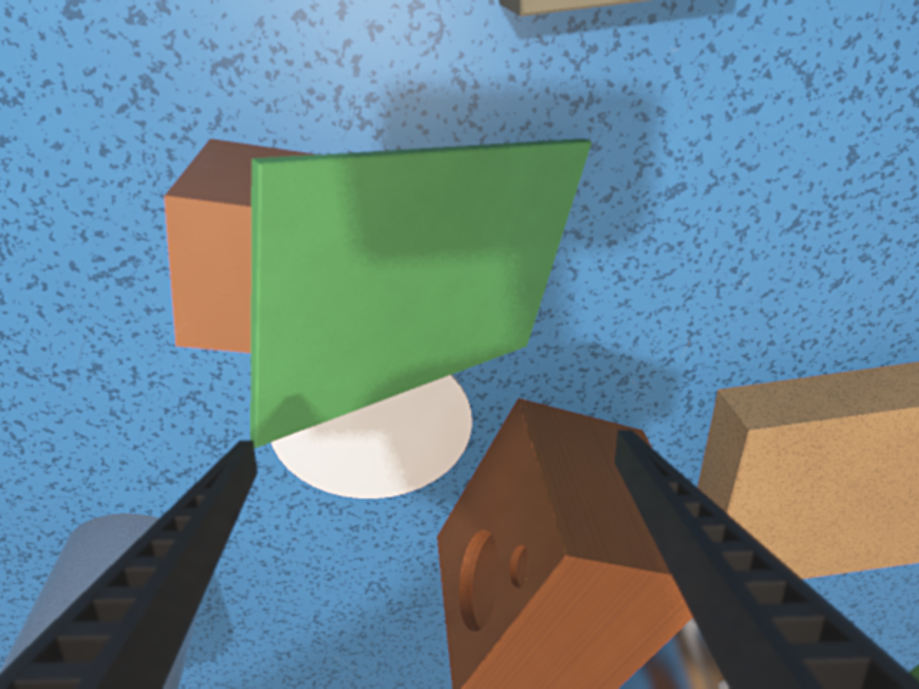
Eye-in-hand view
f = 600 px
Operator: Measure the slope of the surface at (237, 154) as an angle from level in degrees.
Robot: 90 degrees
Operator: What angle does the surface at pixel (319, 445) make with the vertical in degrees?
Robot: 90 degrees
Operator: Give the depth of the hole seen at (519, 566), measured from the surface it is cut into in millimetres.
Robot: 3 millimeters
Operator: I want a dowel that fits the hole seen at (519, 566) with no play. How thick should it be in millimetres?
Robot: 17 millimeters
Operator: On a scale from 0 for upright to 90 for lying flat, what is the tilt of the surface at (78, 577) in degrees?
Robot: 0 degrees
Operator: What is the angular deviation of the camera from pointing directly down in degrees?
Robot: 35 degrees
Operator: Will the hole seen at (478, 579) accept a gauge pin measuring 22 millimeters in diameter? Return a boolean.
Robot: True
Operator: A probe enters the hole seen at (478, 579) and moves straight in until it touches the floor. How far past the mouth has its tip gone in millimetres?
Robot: 7 millimeters
